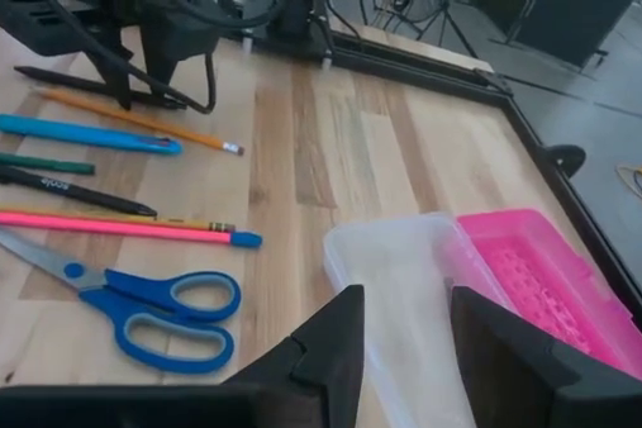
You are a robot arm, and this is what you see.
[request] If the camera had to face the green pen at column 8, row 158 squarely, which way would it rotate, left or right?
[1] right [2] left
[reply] 2
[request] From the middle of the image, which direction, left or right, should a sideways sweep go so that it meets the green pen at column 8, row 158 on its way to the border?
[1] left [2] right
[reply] 1
